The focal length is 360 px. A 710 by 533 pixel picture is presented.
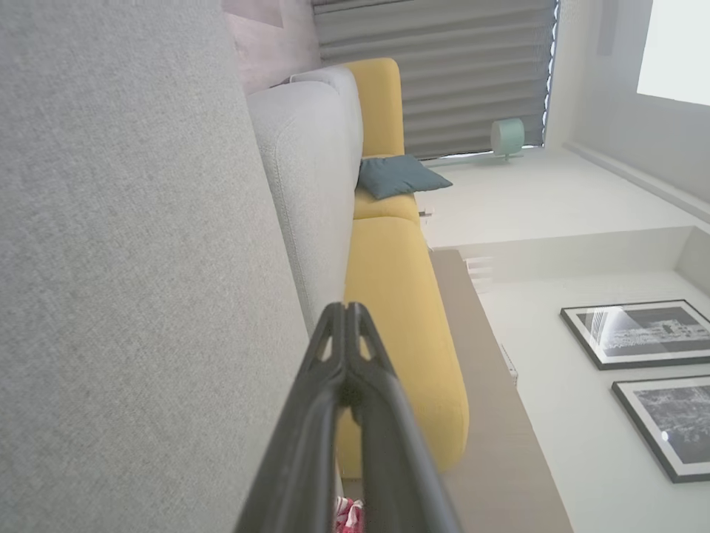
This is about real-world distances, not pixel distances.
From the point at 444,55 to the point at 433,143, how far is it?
773 millimetres

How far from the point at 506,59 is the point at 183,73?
3880 millimetres

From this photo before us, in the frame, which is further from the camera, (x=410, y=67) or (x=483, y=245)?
(x=410, y=67)

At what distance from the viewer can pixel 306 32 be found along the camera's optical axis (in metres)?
2.762

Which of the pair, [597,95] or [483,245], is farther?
[597,95]

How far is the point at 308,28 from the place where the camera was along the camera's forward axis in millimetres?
2905

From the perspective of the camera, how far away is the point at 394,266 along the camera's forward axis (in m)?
1.349

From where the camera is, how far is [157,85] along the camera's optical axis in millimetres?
222

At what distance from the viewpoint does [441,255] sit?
206.1 centimetres

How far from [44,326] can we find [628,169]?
3.469 meters

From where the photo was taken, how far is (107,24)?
0.604 ft

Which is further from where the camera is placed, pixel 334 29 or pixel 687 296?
pixel 334 29

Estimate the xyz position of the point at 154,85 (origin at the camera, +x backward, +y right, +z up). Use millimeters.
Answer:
(-217, -122, 110)

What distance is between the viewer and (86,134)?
0.163m

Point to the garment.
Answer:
(350, 514)

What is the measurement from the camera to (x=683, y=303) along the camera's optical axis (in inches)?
71.25

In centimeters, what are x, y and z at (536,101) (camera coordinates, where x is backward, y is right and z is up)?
(-354.4, 174.1, 158.7)

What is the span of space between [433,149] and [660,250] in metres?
2.256
